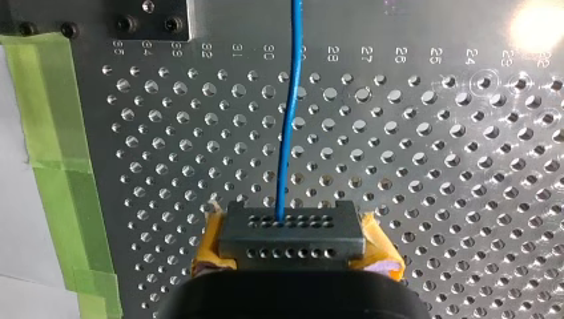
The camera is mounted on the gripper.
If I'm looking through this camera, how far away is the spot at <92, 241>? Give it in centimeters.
About 33 centimeters

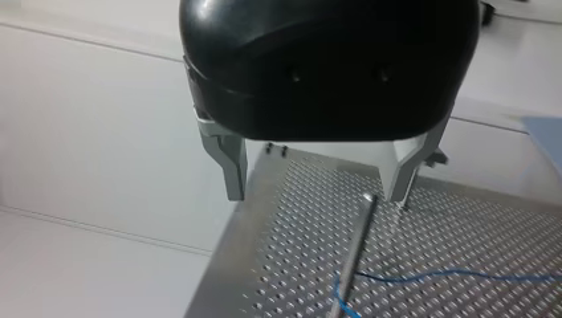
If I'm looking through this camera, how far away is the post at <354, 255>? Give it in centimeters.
About 32 centimeters

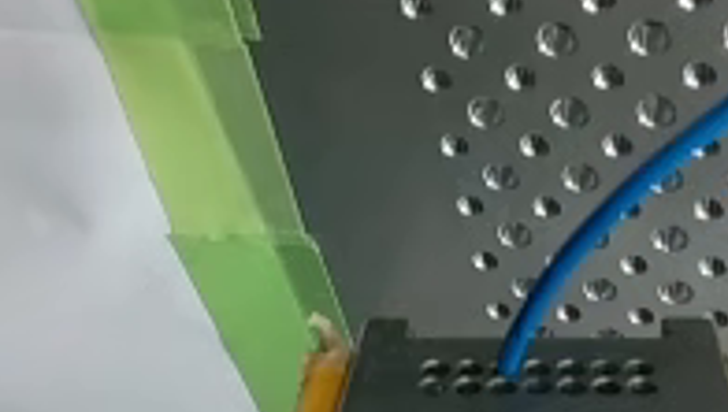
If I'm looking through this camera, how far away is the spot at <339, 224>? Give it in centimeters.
About 31 centimeters

